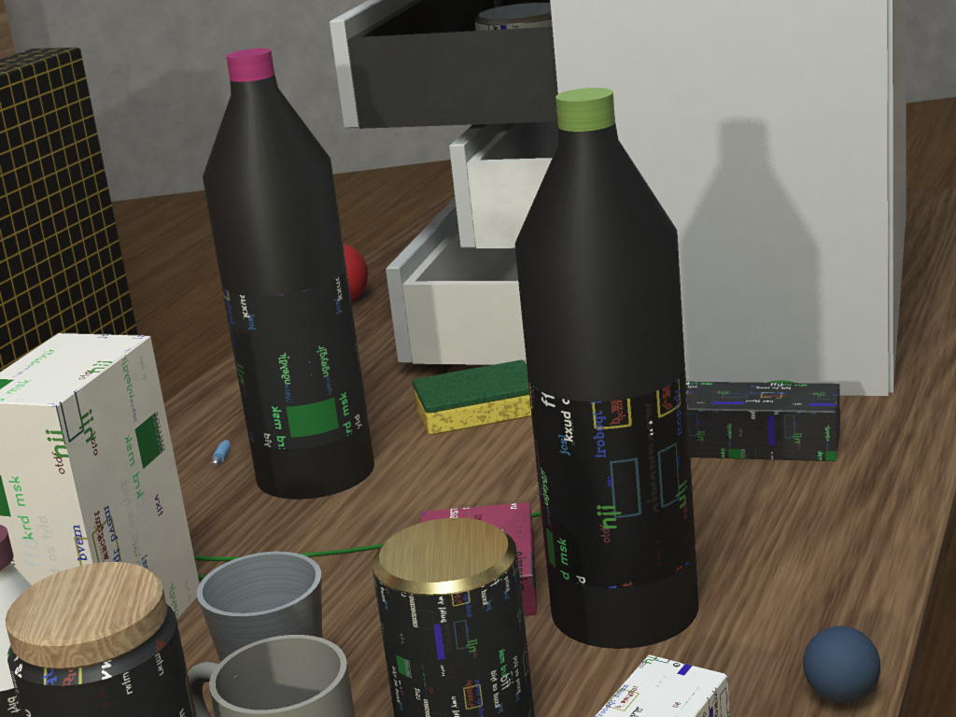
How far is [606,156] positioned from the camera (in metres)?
0.792

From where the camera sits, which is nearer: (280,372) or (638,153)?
(280,372)

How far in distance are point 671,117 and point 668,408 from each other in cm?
34.9

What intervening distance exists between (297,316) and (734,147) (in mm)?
340

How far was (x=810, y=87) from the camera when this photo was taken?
1.075 metres

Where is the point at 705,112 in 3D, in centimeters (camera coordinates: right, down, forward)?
(16.4, -17.8, 110.3)

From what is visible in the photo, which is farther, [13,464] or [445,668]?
[13,464]

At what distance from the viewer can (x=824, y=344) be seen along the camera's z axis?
1.147 meters

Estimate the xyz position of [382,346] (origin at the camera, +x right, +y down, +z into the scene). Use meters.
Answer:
(-0.085, -0.010, 1.353)

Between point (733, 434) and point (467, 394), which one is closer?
point (733, 434)

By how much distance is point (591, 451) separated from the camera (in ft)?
2.714

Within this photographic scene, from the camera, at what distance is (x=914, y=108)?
4.495 metres

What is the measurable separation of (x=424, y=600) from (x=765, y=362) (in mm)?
500

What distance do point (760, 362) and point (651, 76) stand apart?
0.771 feet

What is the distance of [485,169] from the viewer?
1.189 m

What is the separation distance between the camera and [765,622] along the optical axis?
88.2 cm

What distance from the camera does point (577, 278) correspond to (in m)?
0.790
